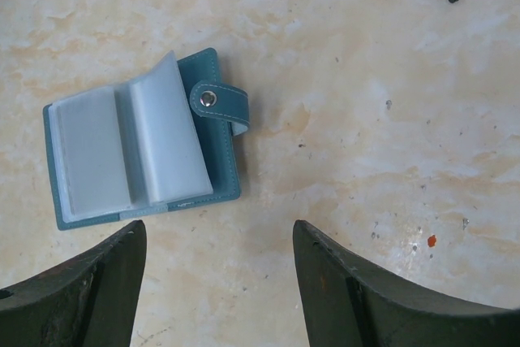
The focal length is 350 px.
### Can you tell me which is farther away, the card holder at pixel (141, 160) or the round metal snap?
the card holder

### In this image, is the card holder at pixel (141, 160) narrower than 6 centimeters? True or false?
false

